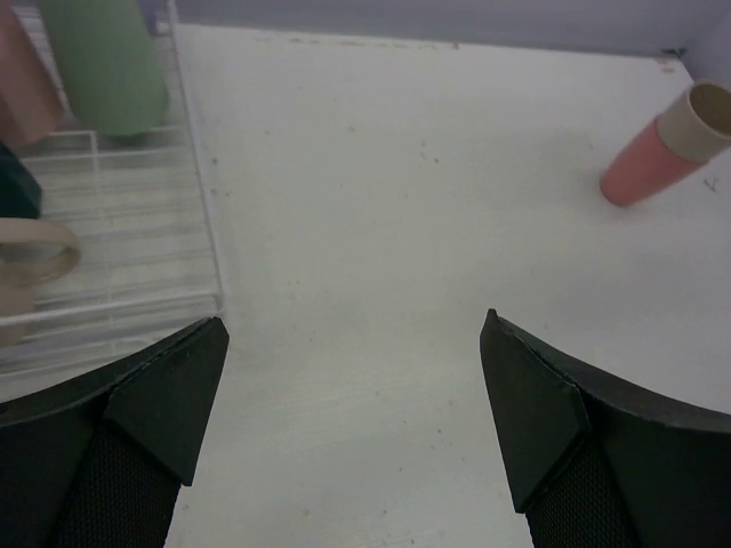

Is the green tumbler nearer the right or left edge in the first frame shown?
left
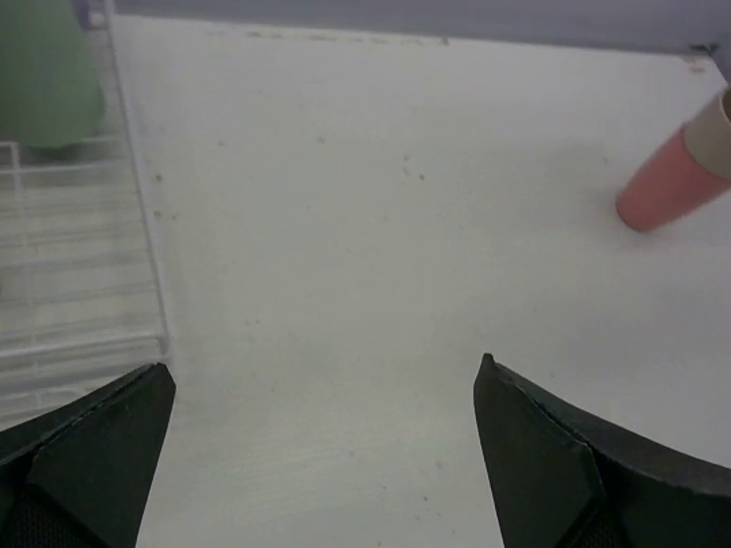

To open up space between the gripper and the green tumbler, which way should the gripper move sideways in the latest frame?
right
